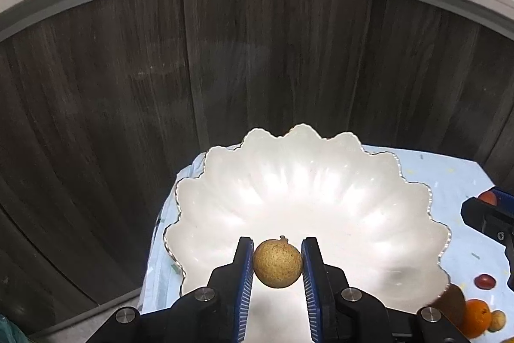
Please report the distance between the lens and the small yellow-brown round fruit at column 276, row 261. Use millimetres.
111 mm

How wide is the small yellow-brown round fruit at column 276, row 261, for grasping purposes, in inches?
0.9 in

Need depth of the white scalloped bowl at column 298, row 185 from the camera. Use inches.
13.6 in

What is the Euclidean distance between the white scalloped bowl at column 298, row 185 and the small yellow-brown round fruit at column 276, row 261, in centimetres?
23.8 cm

